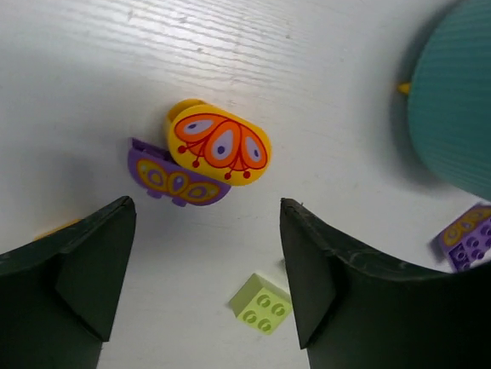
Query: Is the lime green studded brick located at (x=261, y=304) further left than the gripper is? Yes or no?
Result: no
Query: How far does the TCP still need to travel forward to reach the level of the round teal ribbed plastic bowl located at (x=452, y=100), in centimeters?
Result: 7.0 centimeters
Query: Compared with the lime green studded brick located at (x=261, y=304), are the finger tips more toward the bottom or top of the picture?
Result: top
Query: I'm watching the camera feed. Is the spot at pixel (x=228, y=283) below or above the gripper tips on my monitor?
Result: below
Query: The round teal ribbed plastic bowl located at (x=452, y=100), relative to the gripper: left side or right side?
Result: right
